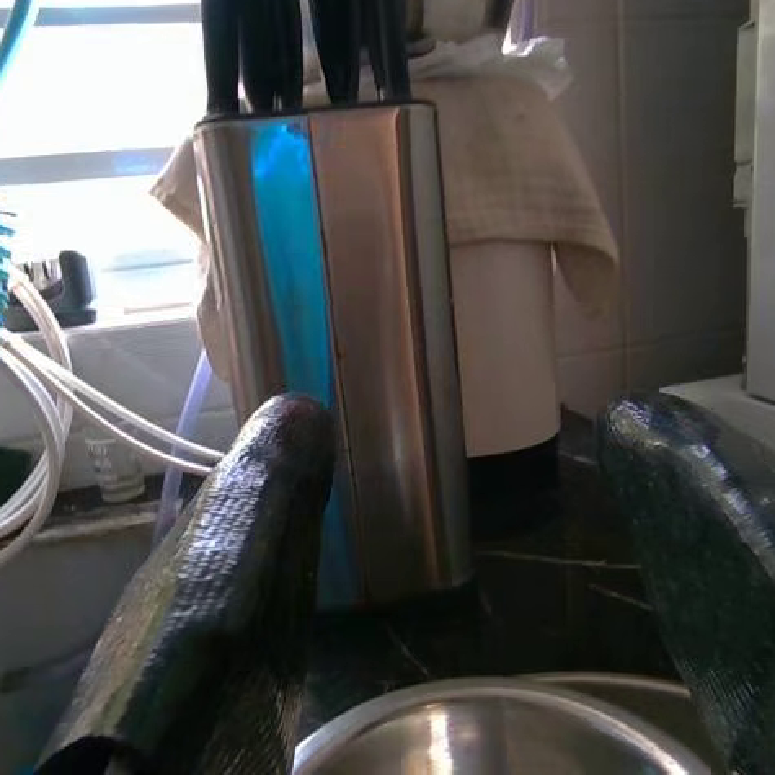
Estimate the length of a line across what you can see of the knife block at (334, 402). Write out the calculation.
Physical size ≈ 22.9 cm
Endpoints: (307, 111), (354, 606)
Size in pixels = √((354 - 307)² + (606 - 111)²) = 497 px
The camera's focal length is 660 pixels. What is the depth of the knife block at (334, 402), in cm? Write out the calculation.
Depth = focal length · physical size / size in pixels = 660 · 22.9 / 497 = 30.4 cm
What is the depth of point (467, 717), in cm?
19.2
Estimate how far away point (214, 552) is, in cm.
6.2
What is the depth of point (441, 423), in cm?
31.1
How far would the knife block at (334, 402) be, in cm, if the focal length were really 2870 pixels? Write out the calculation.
Depth = focal length · physical size / size in pixels = 2870 · 22.9 / 497 = 132.2 cm
